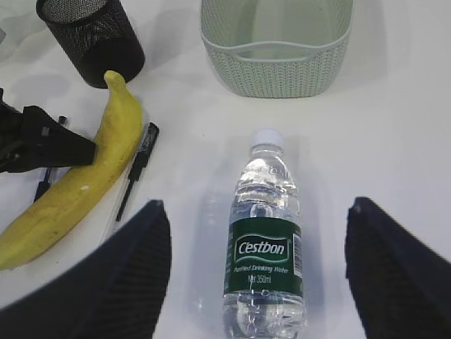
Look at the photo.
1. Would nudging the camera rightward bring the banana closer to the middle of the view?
No.
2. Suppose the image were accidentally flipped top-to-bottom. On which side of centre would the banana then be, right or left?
Left.
